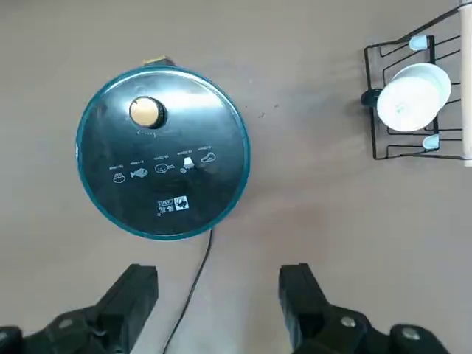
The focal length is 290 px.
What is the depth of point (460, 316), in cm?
65.5
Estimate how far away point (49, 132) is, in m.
0.595
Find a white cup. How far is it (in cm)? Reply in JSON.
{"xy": [411, 99], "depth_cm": 43.7}
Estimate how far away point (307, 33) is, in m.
0.560
